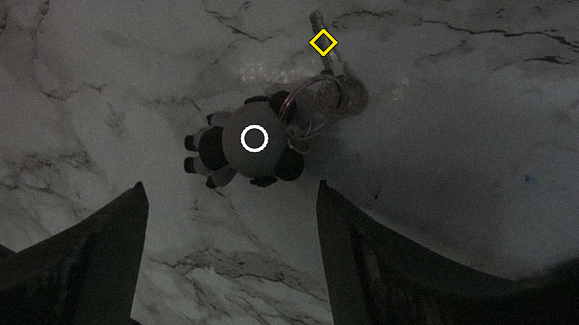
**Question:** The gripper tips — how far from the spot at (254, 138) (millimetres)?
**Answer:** 24

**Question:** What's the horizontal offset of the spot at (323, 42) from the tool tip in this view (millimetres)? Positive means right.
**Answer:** +30

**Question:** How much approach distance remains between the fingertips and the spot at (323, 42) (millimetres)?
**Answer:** 31

